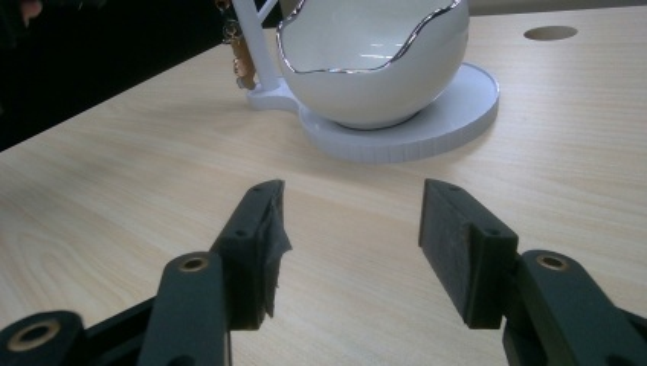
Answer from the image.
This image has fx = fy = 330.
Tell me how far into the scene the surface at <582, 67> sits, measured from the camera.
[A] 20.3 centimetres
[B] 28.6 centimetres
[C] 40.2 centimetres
[B] 28.6 centimetres
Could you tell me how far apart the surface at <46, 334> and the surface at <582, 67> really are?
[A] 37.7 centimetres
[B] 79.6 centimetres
[A] 37.7 centimetres
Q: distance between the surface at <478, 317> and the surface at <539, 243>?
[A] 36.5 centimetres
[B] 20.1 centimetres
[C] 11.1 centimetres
[C] 11.1 centimetres
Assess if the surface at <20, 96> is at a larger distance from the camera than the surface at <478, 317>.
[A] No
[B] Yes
[B] Yes
